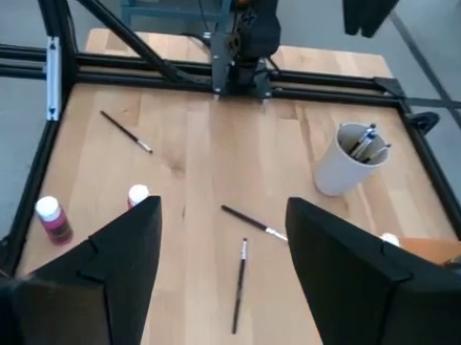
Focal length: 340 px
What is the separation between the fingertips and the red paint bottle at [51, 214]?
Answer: 38.5 cm
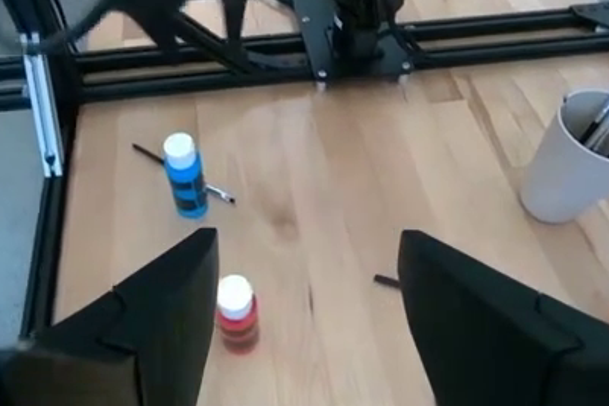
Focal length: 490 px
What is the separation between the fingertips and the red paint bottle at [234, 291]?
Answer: 25.8 cm
